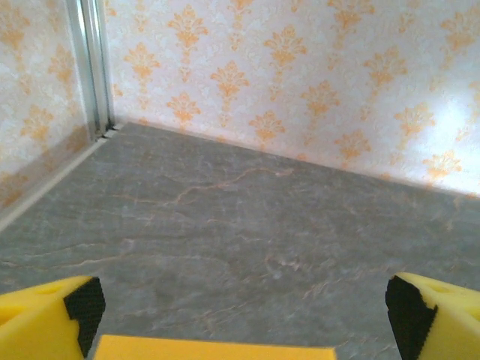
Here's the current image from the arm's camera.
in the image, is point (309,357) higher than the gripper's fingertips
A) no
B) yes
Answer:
A) no
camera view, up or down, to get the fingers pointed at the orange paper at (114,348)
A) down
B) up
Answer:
A) down
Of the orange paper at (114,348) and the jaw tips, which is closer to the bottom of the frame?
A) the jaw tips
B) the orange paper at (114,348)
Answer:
B) the orange paper at (114,348)
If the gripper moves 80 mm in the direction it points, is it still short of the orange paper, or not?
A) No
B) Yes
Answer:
A) No
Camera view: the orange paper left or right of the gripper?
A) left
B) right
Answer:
A) left
